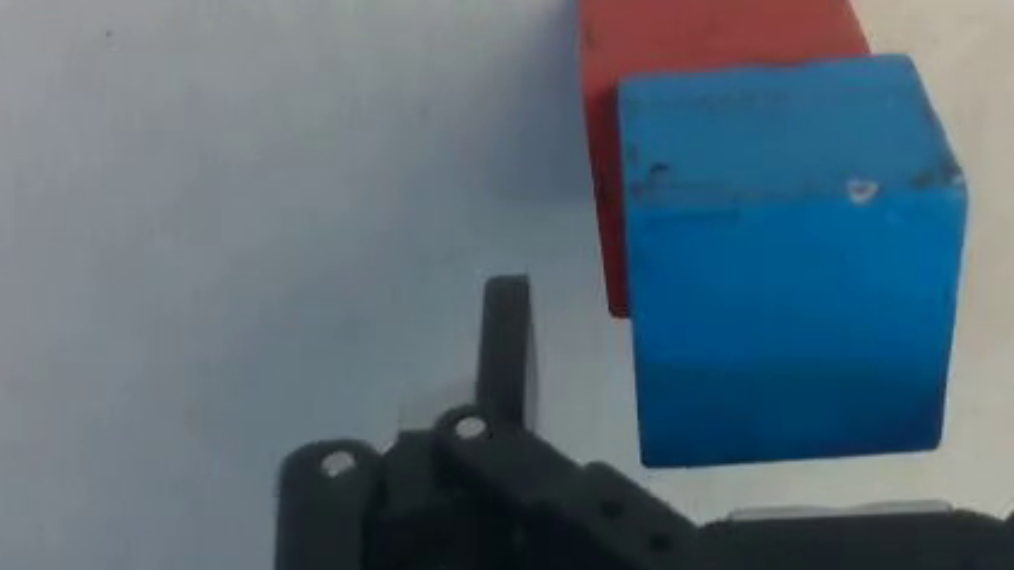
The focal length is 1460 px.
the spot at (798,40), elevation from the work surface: 4.1 cm
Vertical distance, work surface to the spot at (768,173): 9.0 cm
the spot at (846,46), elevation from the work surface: 4.5 cm
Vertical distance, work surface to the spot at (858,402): 10.1 cm
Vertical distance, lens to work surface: 29.2 cm
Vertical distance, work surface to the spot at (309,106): 0.0 cm
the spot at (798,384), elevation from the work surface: 10.1 cm
